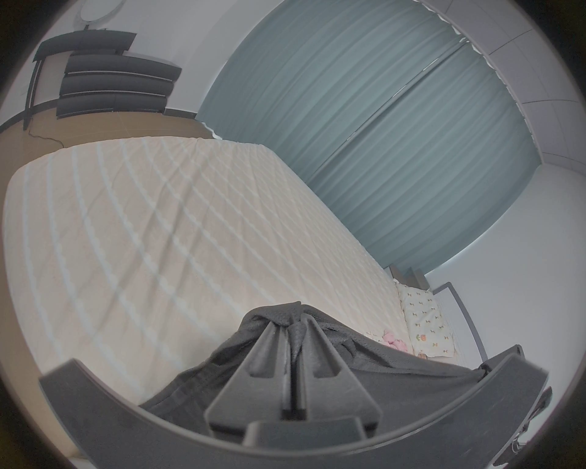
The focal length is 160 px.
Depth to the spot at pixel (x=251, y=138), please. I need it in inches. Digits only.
59.9
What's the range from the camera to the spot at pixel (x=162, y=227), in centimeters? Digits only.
28.6
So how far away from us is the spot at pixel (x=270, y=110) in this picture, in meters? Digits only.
1.335
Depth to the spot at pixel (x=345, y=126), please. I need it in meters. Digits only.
1.200
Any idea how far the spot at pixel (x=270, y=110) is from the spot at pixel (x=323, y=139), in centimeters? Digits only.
62.7
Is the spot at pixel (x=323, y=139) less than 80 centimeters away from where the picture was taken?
nope
